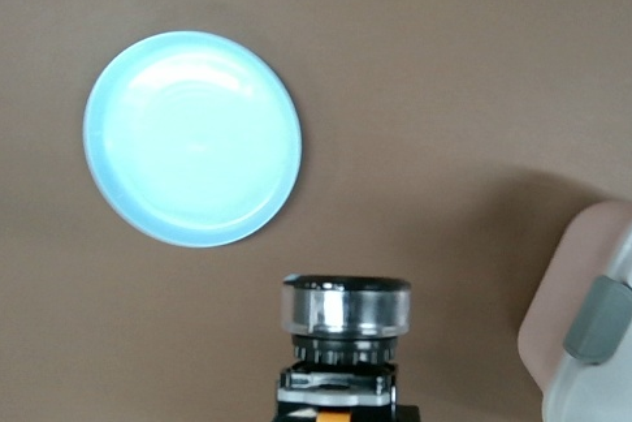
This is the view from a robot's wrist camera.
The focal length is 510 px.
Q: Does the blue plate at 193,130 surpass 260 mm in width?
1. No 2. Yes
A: 1.
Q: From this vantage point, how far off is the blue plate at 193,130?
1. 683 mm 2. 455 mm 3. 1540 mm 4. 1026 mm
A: 2.
